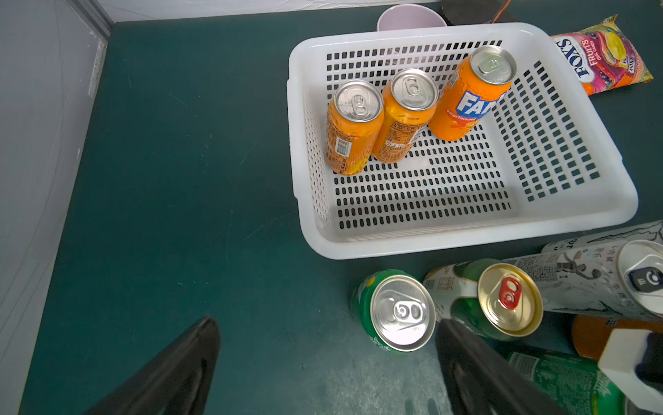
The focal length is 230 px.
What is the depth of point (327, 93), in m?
0.355
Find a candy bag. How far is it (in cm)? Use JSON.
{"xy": [590, 48], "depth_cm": 38.9}
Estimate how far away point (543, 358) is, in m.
0.232
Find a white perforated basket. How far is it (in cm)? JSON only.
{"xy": [532, 176], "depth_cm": 31.9}
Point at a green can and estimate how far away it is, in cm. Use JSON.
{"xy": [392, 306], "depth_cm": 19.4}
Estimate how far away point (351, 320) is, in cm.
29.2
